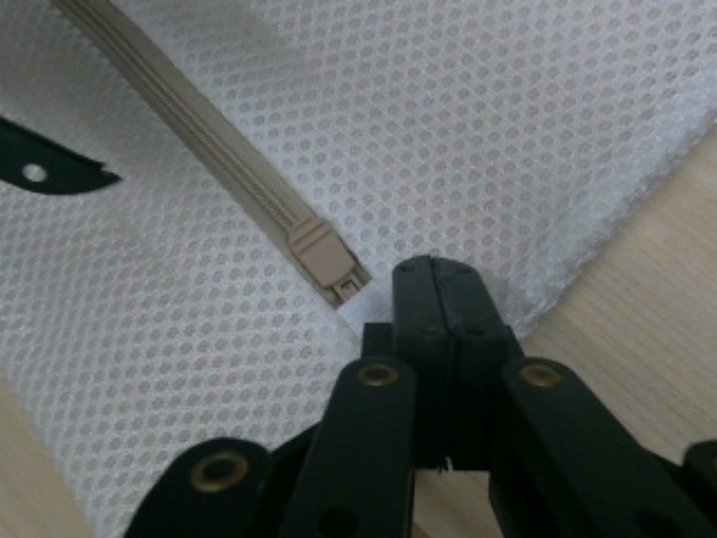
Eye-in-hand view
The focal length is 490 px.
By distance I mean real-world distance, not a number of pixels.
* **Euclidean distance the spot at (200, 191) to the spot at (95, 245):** 3 cm
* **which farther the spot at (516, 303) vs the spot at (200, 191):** The spot at (200, 191)
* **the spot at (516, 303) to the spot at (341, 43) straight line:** 8 cm
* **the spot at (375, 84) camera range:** 12 cm
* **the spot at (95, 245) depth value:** 13 cm
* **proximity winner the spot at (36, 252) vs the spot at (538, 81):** The spot at (538, 81)
